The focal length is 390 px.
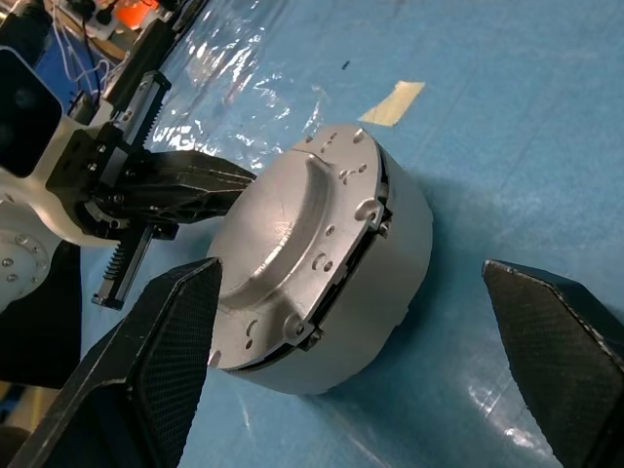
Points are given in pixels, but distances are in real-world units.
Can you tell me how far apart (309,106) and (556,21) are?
0.137m

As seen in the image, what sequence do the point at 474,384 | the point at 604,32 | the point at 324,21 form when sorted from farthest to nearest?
the point at 324,21 > the point at 604,32 > the point at 474,384

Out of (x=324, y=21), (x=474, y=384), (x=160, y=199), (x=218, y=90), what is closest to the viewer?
(x=474, y=384)

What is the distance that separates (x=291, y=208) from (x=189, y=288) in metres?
0.045

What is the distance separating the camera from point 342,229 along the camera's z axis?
10.4 centimetres

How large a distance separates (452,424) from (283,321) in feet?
0.181

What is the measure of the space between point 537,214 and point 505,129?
0.037m

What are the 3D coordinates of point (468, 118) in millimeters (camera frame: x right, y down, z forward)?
(63, -46, 149)

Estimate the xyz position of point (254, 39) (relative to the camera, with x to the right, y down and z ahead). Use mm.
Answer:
(-52, -198, 385)

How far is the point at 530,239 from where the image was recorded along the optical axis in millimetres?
113

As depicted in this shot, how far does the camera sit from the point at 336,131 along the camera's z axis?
0.134 m

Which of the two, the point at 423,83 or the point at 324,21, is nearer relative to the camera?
the point at 423,83

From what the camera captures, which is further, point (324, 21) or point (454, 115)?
point (324, 21)

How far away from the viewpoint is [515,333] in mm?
84

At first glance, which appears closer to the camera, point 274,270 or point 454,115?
point 274,270

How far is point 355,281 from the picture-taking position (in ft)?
0.331

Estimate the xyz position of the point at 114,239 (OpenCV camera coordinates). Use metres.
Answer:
(-0.097, 0.002, 0.194)

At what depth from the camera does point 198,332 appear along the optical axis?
0.083 meters

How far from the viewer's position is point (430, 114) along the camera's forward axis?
0.165 metres

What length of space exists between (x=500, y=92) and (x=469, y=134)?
0.063 feet

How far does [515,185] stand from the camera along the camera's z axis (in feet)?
0.408

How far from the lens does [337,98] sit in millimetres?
225
